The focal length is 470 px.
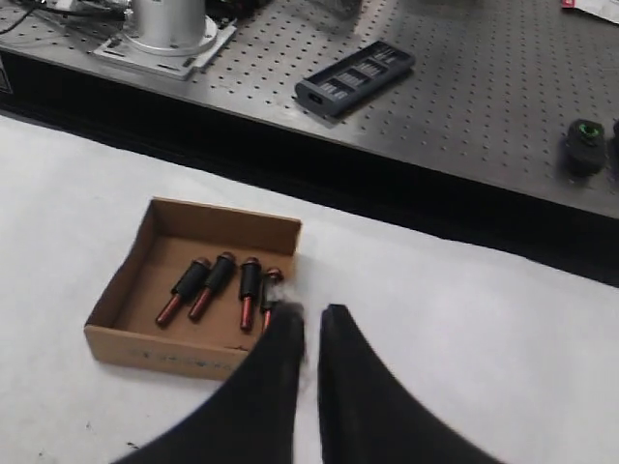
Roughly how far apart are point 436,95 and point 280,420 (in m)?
0.63

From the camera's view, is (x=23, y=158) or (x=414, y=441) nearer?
(x=414, y=441)

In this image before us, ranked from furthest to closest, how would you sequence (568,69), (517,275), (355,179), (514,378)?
(568,69)
(355,179)
(517,275)
(514,378)

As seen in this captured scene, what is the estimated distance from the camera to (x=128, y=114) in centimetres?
60.6

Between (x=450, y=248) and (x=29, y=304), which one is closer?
(x=29, y=304)

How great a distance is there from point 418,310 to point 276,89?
1.109 ft

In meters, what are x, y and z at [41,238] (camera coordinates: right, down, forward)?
(-0.282, 0.030, 0.488)

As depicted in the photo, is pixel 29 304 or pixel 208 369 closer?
pixel 208 369

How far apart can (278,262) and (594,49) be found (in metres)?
0.69

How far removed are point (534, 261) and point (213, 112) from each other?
41.6 cm

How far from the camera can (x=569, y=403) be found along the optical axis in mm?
413

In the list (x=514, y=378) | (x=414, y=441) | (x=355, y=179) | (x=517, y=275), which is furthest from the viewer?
(x=355, y=179)

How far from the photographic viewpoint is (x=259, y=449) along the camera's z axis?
0.06m

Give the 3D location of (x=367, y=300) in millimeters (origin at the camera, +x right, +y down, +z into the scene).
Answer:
(53, 91, 471)

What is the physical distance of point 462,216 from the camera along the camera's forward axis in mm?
561

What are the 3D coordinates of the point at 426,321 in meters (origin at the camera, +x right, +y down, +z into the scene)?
(0.109, 0.109, 0.459)

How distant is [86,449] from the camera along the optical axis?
35.2 centimetres

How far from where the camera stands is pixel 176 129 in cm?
59.8

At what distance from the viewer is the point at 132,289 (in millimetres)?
452

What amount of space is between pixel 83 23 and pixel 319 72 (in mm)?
354

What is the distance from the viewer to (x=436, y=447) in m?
0.06

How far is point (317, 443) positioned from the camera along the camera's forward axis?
37.2 centimetres

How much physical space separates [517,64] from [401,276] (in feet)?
1.46
